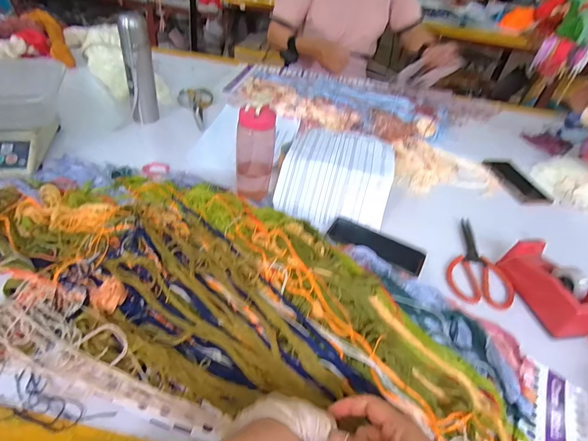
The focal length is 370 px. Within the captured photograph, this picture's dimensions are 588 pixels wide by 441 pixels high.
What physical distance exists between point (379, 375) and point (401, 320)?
0.084 metres

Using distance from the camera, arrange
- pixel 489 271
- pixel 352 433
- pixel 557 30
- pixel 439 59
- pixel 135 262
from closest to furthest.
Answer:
pixel 352 433
pixel 135 262
pixel 489 271
pixel 439 59
pixel 557 30

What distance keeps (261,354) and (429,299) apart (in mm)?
259

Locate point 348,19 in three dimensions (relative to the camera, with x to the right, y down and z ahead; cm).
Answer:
(18.1, -67.3, 126.6)

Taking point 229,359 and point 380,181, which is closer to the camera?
point 229,359

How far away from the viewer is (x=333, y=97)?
3.473ft

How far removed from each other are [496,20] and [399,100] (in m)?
1.830

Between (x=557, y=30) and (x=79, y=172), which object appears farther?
(x=557, y=30)

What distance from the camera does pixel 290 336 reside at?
468 millimetres

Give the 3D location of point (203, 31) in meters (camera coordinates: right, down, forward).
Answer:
(-0.567, -1.171, 2.296)

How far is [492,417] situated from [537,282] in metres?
0.240

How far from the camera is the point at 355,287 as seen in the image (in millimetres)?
506

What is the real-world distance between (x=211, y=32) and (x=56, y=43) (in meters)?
1.323

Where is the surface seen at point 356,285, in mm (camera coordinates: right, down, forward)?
(82, 88, 507)

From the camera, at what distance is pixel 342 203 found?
2.343ft

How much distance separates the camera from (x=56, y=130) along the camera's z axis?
77.8 centimetres

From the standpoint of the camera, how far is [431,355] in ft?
1.609

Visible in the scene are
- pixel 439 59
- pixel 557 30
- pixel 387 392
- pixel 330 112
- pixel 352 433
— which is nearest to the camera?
pixel 352 433

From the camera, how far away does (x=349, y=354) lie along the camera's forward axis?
1.539 ft

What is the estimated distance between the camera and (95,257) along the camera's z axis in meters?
0.512

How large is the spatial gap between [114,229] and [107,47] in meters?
0.845

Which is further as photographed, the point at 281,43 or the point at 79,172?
the point at 281,43

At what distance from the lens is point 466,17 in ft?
7.721
